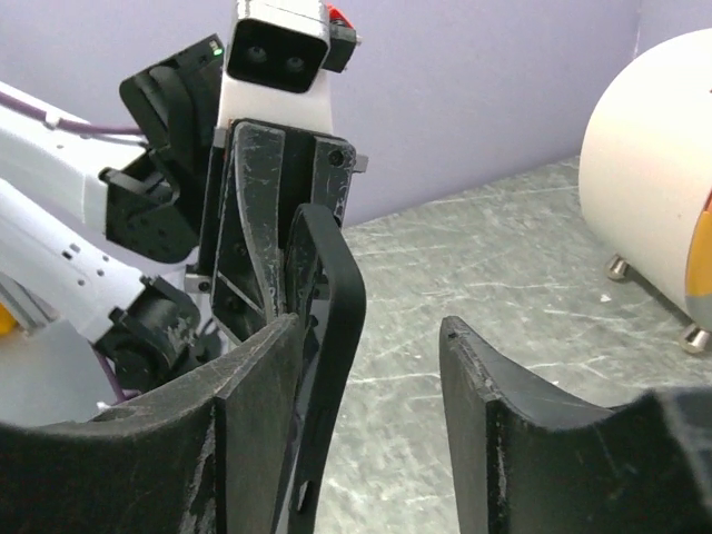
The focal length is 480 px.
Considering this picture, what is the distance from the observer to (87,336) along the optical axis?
1.480 ft

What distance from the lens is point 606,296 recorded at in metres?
0.53

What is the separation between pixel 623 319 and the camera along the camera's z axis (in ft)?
1.63

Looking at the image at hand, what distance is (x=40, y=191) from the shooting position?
0.36m

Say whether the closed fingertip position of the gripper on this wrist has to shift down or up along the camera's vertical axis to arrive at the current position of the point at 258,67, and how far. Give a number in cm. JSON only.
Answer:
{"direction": "up", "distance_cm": 11.2}

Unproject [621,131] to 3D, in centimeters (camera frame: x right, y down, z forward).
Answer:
(24.1, -12.3, 42.0)

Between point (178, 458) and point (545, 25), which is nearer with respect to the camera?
point (178, 458)

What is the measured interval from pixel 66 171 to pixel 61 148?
0.054 feet

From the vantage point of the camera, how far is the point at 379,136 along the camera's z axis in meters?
0.74

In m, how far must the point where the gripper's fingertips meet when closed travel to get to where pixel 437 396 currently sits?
0.35

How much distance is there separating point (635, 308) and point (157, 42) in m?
0.64

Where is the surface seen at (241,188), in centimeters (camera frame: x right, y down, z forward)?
(-5.1, -3.5, 22.2)

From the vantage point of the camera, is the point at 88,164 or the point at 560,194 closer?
the point at 88,164

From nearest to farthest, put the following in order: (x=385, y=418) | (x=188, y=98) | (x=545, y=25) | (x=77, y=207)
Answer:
(x=188, y=98) < (x=77, y=207) < (x=385, y=418) < (x=545, y=25)

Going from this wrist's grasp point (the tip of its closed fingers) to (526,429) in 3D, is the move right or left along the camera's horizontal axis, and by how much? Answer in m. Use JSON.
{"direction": "right", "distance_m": 0.016}

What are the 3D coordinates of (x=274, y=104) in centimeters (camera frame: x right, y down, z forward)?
(-4.0, -8.1, 24.1)

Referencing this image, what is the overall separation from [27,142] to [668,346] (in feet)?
1.86

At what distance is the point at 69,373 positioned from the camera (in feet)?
2.11

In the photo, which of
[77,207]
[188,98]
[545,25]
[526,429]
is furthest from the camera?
[545,25]

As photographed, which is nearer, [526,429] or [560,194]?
[526,429]

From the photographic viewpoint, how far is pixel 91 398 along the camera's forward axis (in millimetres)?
594

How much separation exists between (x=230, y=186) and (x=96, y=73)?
1.657 feet

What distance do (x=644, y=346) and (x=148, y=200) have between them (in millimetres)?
463

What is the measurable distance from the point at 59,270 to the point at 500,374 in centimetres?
44.1

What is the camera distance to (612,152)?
431 millimetres

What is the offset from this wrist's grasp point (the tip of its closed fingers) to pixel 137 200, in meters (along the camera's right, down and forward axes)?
(-0.150, -0.062, 0.182)

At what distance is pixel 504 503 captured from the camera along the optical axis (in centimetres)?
6.7
